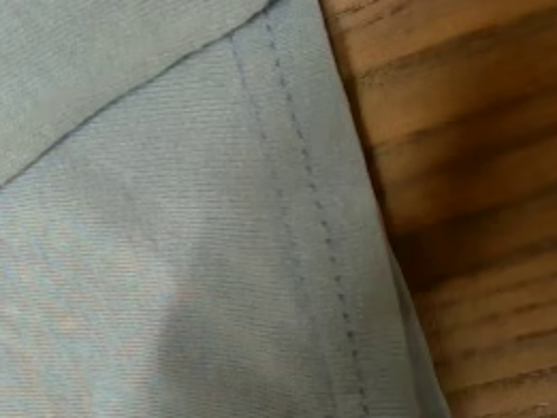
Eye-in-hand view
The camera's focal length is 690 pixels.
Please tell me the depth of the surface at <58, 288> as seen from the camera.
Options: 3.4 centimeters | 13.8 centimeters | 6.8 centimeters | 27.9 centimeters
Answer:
13.8 centimeters
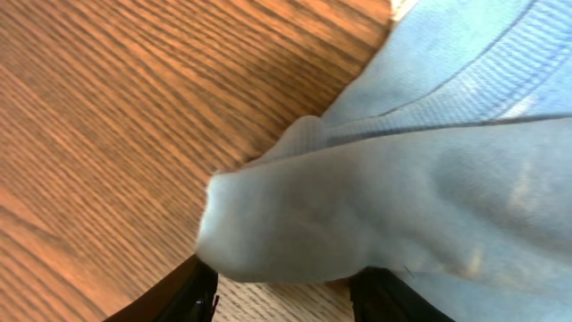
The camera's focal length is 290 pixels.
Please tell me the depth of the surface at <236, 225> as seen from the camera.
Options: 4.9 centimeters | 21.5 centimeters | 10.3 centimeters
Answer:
10.3 centimeters
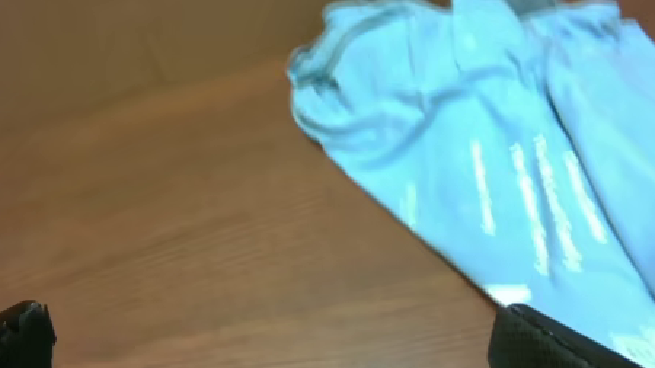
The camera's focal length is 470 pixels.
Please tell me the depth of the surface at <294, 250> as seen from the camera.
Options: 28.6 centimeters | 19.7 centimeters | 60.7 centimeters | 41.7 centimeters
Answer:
41.7 centimeters
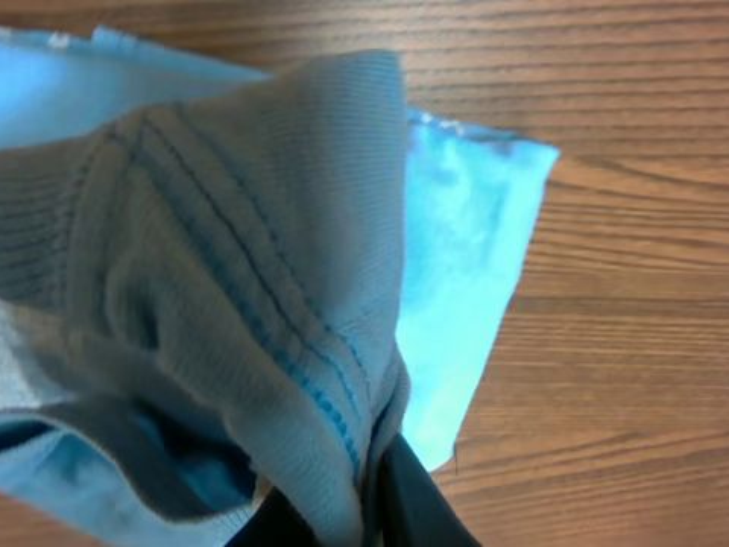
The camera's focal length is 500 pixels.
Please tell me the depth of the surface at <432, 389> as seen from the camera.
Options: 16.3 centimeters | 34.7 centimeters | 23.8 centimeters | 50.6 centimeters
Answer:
23.8 centimeters
